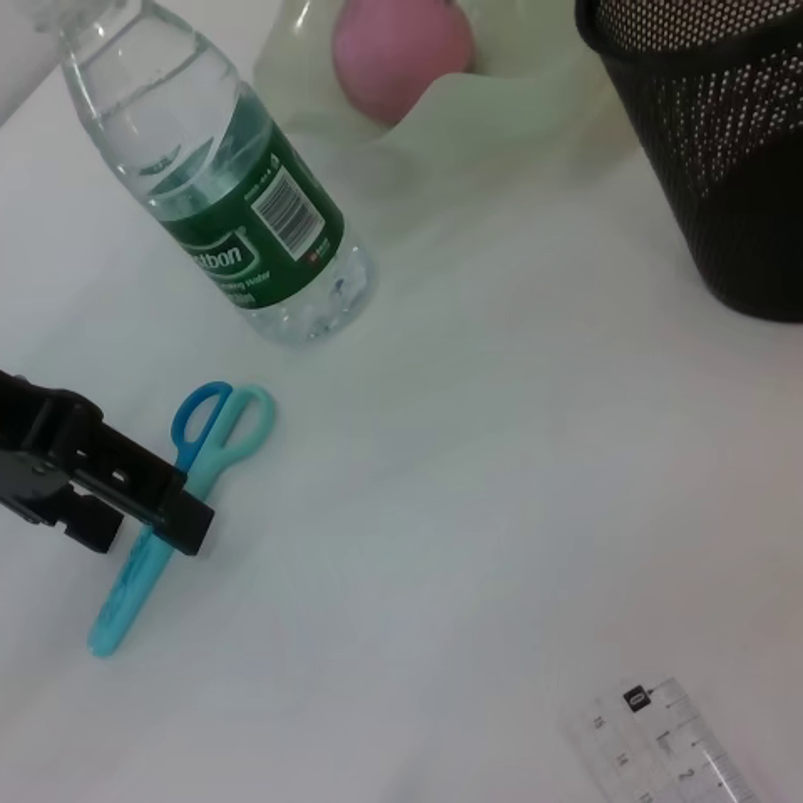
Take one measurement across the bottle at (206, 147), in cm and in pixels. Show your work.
Actual size ≈ 5.7 cm
Endpoints: (137, 198), (263, 106)
Size in pixels = √((263 - 137)² + (198 - 106)²) = 156 px
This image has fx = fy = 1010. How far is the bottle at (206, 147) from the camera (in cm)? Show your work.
Distance from the camera = focal length × actual size / size in pixels = 1010 × 5.7 / 156 = 36.9 cm
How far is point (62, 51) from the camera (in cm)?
34.9
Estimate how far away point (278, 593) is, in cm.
35.0
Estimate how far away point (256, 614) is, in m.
0.350
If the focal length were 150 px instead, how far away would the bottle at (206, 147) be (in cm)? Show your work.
Distance from the camera = focal length × actual size / size in pixels = 150 × 5.7 / 156 = 5.5 cm
